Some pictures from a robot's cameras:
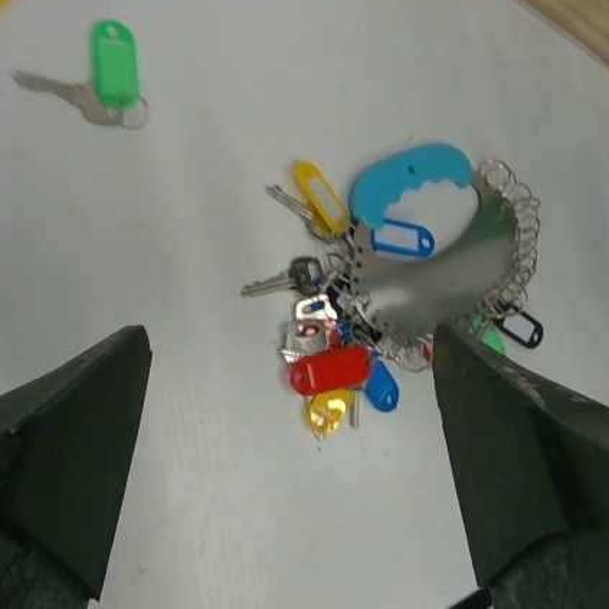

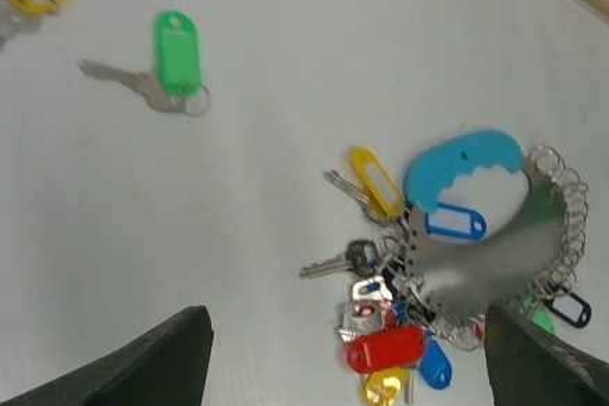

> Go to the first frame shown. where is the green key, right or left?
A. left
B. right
A
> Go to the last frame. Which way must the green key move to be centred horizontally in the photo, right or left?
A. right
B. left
A
